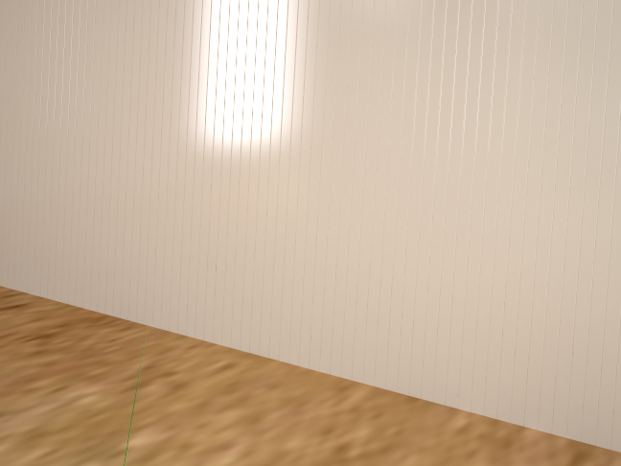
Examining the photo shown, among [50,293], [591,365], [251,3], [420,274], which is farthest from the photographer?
[50,293]

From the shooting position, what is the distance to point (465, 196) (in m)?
3.19

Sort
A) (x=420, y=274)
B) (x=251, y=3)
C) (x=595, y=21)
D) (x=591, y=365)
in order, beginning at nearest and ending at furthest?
(x=595, y=21), (x=591, y=365), (x=420, y=274), (x=251, y=3)

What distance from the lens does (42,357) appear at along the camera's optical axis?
3.62 m

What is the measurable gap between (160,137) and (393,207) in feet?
4.02

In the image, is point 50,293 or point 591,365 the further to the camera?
point 50,293

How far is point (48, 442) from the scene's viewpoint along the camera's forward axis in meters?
2.86

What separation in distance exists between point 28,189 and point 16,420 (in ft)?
5.66

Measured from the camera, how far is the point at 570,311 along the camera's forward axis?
3054mm

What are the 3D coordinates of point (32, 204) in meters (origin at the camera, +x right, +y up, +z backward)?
(-1.45, 0.15, -4.43)

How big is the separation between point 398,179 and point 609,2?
1026mm

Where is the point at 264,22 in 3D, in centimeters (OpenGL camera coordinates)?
(-20, 90, -355)

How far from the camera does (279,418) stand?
10.3ft

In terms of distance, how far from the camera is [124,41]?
3.97 metres

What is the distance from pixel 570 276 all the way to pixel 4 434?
6.53 ft

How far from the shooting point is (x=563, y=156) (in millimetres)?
2983

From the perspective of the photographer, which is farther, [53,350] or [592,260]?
[53,350]

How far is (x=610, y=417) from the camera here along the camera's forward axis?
3038 millimetres

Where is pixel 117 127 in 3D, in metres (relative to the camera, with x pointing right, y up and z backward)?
(-0.93, 0.51, -4.06)

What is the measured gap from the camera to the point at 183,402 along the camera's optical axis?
324cm

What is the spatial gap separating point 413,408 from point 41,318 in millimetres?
1865

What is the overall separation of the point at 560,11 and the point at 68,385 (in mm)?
2289

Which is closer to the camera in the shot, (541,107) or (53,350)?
(541,107)
